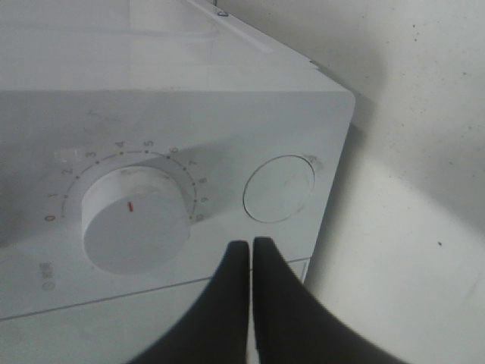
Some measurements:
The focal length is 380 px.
| the numbered dial at (135,215) width (real) | 3 cm |
| camera depth of the numbered dial at (135,215) | 13 cm |
